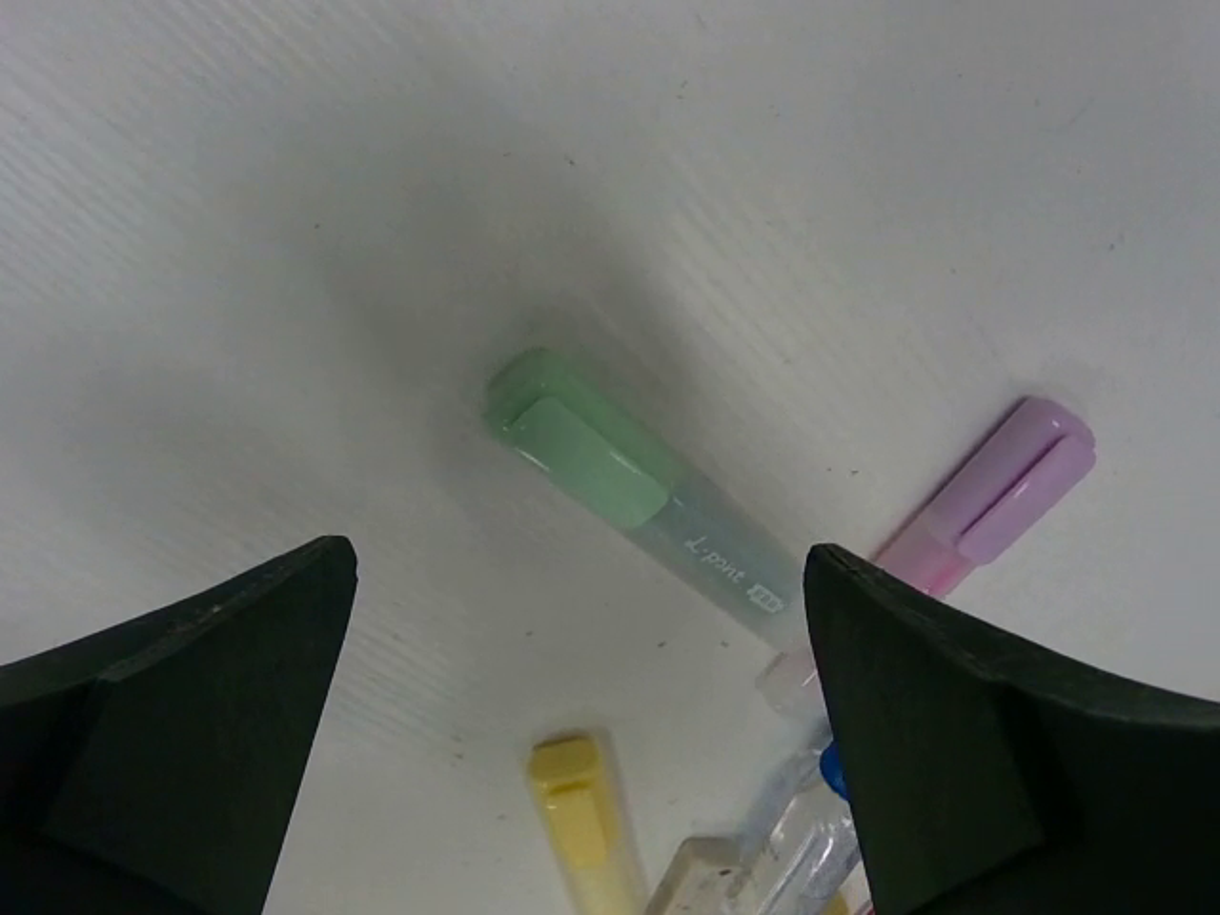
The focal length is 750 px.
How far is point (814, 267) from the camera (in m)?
0.166
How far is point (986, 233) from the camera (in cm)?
16.8
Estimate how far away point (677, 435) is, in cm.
18.2
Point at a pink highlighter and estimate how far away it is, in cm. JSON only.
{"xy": [1039, 452], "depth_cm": 18.7}
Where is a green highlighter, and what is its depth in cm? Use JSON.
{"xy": [548, 414], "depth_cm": 16.1}
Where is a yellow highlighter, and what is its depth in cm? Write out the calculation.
Position in the image: (569, 776)
Edges: (552, 841), (621, 818)
Size in pixels = √((621 − 552)² + (841 − 818)²) = 73 px
Actual size ≈ 2.4 cm
Distance from the camera = focal length × actual size ÷ size in pixels = 750 × 2.4 ÷ 73 = 24.7 cm
